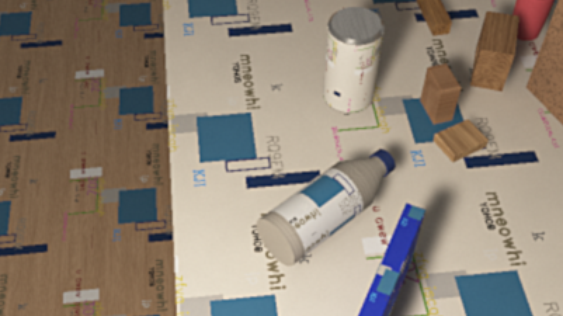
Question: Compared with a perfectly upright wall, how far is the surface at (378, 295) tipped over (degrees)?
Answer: Approximately 90°

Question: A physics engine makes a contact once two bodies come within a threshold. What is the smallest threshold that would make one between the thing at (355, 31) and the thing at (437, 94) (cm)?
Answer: Approximately 6.0 centimeters

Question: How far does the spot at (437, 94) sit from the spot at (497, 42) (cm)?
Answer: Approximately 11.1 centimeters

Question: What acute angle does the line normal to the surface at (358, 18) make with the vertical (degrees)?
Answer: Approximately 0°

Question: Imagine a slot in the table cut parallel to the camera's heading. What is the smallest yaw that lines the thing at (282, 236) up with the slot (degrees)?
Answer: Approximately 47°

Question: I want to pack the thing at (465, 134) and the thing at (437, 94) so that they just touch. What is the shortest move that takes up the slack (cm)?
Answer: Approximately 1.6 centimeters

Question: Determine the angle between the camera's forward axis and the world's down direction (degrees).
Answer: Approximately 40°

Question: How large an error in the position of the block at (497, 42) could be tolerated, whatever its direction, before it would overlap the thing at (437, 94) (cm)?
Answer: Approximately 4.9 centimeters

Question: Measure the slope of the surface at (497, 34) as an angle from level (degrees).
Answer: Approximately 0°

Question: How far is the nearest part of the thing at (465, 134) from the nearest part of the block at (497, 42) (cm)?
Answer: Approximately 7.2 centimeters

